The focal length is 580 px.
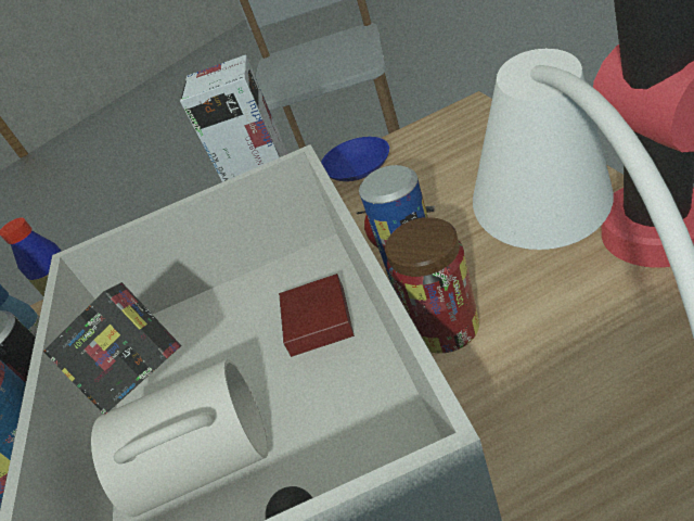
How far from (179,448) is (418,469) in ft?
0.672

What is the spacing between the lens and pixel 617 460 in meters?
0.406

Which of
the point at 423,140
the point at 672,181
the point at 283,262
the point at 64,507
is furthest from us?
the point at 423,140

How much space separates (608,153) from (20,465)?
1.853 meters

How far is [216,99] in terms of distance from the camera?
0.621 meters

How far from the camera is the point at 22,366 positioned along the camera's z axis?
54.7 cm

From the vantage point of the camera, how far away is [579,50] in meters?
2.393

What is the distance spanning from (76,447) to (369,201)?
1.056 feet

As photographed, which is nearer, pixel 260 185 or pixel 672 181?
pixel 672 181

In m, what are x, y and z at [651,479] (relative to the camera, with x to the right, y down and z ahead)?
(0.206, 0.148, 0.391)

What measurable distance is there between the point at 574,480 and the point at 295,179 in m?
0.400

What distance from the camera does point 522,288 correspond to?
0.549m

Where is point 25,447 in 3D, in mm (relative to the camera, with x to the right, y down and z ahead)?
(-233, 135, 418)

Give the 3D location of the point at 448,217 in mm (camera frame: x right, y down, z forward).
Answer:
(116, -49, 659)

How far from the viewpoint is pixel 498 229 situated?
1.111ft

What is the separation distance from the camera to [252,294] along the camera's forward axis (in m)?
0.657

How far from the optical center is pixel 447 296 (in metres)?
0.469

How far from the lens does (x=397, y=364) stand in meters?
0.523

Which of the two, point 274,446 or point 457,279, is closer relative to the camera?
point 457,279

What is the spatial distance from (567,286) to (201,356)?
0.373 metres

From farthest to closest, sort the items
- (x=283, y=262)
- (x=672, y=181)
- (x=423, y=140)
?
1. (x=423, y=140)
2. (x=283, y=262)
3. (x=672, y=181)

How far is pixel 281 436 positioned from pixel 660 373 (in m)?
0.311

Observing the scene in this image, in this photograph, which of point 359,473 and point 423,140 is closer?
point 359,473
